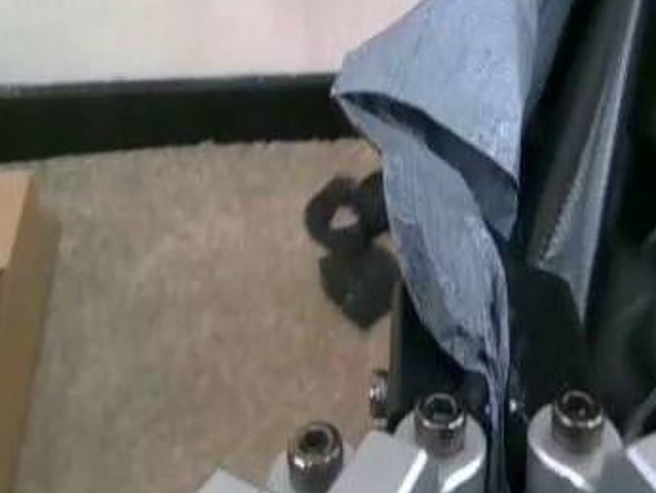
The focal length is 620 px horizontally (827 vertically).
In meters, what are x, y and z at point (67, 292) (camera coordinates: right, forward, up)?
(-0.182, 0.468, -0.025)

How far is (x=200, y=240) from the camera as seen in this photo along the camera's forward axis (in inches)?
19.62

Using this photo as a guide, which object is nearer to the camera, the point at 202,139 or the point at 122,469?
the point at 122,469

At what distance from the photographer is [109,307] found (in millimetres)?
460

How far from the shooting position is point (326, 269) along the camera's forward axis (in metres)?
0.490

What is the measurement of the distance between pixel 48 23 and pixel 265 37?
158mm

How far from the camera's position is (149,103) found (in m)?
0.533

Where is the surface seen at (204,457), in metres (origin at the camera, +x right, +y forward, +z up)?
(-0.074, 0.394, -0.098)

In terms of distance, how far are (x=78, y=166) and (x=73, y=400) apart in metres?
0.176

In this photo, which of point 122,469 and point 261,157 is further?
point 261,157

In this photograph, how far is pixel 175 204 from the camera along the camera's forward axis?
518mm

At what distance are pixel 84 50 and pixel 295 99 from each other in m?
0.166

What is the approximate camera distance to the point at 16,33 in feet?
1.610

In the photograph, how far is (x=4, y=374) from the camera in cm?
38.8

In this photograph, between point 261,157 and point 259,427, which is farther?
point 261,157

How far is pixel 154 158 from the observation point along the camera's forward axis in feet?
1.790

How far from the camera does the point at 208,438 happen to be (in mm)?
402

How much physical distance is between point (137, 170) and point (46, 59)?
3.51 inches

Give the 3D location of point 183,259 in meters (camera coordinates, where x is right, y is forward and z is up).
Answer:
(-0.105, 0.486, -0.008)

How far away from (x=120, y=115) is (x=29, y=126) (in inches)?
2.69

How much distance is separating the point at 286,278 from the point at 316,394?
0.277 feet
